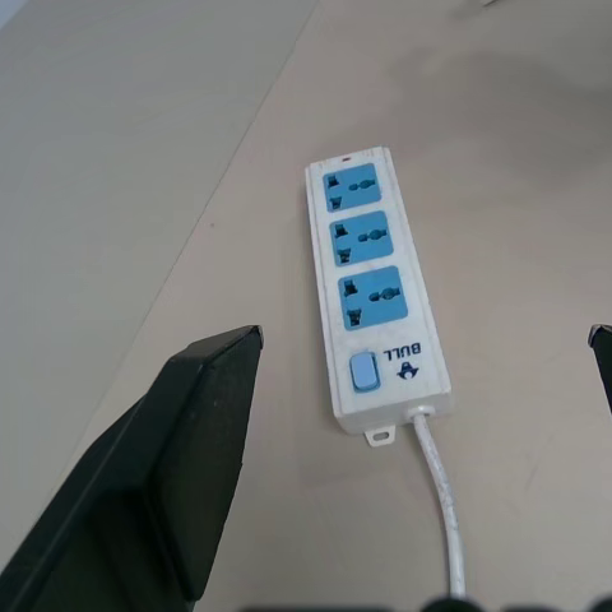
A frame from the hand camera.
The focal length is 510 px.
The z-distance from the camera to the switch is 24.3 centimetres.
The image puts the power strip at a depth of 24.2 centimetres.
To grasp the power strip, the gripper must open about 5.6 centimetres.
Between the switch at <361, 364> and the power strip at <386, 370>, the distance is 1.3 centimetres.
